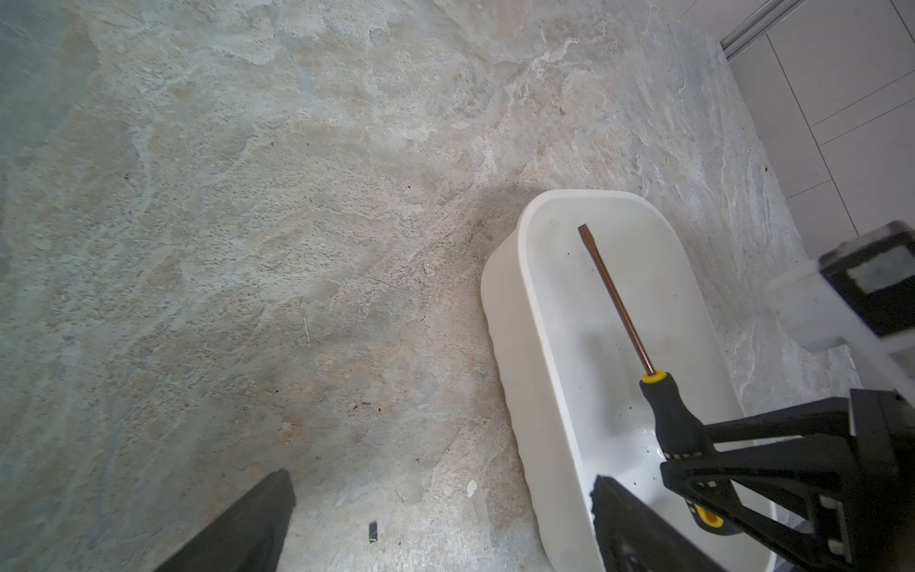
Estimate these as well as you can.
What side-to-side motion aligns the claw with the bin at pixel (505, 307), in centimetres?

right: 3 centimetres

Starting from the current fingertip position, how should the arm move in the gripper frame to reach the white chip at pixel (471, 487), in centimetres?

right: 1 centimetre, then down: 11 centimetres, then forward: 7 centimetres

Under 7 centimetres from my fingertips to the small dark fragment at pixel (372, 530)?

no

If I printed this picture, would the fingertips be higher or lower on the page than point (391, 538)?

higher

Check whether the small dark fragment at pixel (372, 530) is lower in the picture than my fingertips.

yes

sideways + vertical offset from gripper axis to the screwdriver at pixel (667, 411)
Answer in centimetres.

right: 14 centimetres, then down: 7 centimetres

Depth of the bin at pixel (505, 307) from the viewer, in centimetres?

approximately 20 centimetres

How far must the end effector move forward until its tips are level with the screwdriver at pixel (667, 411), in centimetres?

approximately 9 centimetres

